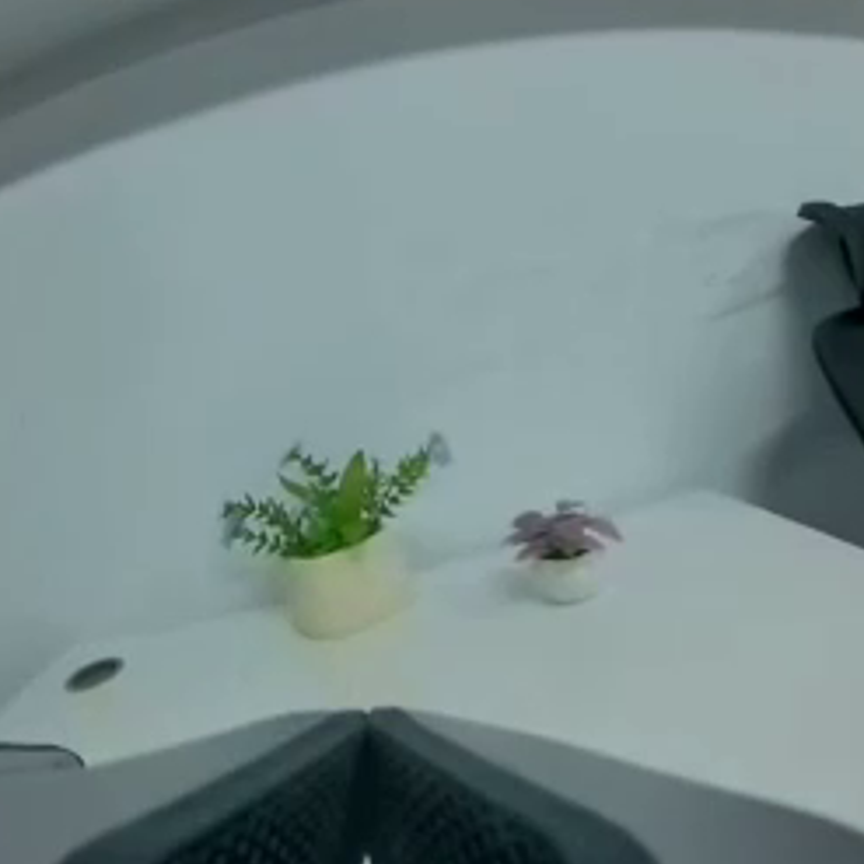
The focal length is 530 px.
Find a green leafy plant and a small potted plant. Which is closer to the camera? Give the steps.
Green leafy plant: at (327, 508), depth ≈ 49.6 cm
Small potted plant: at (561, 543), depth ≈ 39.6 cm
Compare the depths: 39.6 < 49.6
Answer: small potted plant
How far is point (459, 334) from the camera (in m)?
0.563
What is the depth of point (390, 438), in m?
0.577
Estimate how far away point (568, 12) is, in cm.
51.1
